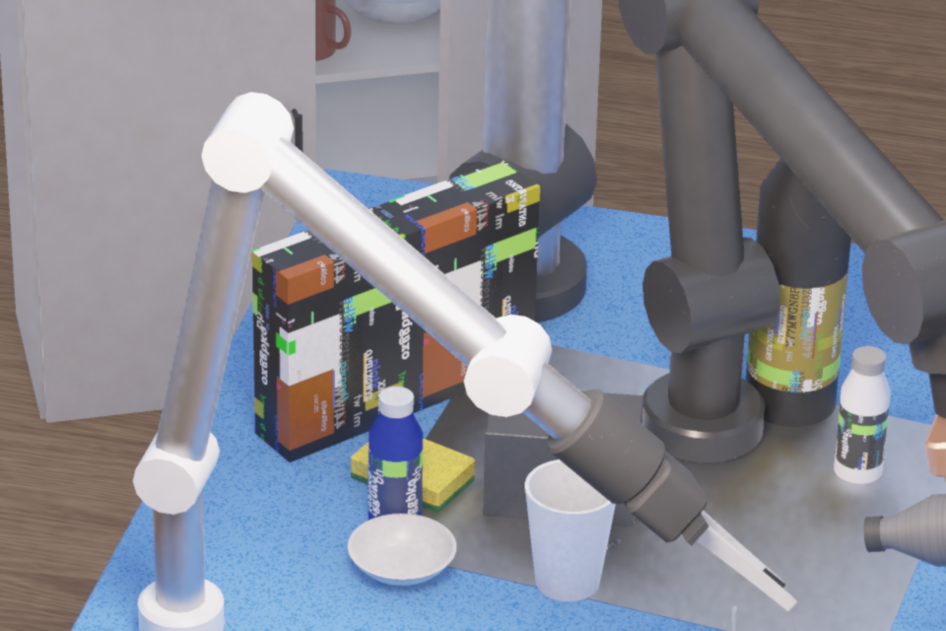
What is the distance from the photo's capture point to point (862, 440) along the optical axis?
10.534 ft

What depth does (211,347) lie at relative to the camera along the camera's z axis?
2843 mm

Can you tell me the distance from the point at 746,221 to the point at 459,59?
104.4cm

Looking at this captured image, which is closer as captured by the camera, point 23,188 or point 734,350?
point 734,350

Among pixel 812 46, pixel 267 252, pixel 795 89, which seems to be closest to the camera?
pixel 795 89

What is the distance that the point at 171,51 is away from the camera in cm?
456.1

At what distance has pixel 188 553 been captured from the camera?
2968mm

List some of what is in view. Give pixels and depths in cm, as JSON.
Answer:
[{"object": "box", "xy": [364, 336], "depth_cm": 322.8}]

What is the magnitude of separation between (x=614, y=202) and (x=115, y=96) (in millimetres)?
1043

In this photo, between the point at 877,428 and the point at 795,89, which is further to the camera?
the point at 877,428

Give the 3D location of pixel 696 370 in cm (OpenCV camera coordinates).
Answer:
(20.6, 5.0, 323.0)

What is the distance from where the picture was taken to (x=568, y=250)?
11.494 ft

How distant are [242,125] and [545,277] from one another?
2.597 ft

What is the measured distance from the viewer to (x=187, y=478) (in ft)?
9.536

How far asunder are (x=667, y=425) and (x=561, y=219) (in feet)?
0.928

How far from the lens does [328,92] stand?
4.941 meters

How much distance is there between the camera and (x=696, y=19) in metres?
3.059

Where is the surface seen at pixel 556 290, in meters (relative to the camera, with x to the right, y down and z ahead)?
(0.082, -0.025, 3.444)
